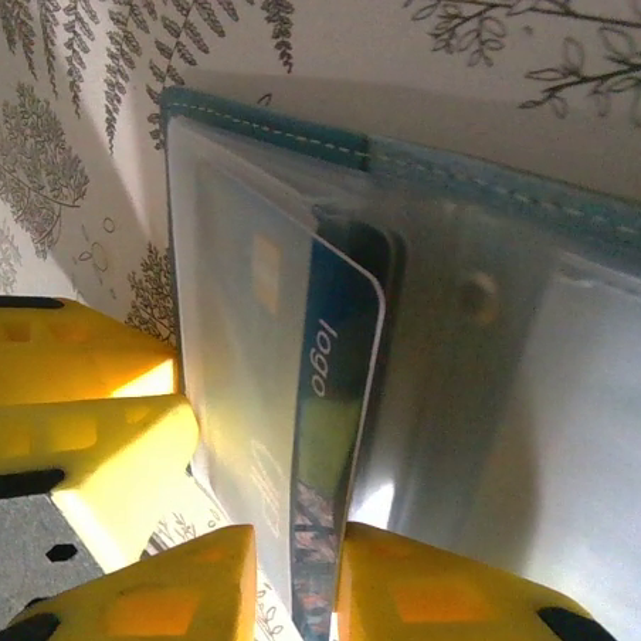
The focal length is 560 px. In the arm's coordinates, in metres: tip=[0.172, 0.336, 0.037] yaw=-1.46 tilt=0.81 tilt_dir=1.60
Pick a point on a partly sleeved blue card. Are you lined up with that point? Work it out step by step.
Partly sleeved blue card: pixel (333, 383)
Spot straight below the gripper: (372, 495)
Offset right in the image ≈ 0.001 m
Offset up in the image ≈ 0.029 m
Image right, in the arm's axes = (cos(yaw), sin(yaw)) = (cos(-1.46), sin(-1.46)) = (0.111, -0.994)
Image up, in the arm's axes = (-sin(yaw), cos(yaw)) = (0.994, 0.111)
Move = offset right × image right + offset up × image up = 0.001 × (0.111, -0.994) + 0.029 × (0.994, 0.111) = (0.029, 0.002) m
Goal = tip + move = (0.172, 0.336) + (0.029, 0.002) = (0.201, 0.338) m
Length of the move = √(0.029² + 0.002²) = 0.029 m
Lined up (within 0.02 m)? 0.029 ≥ 0.02, so no
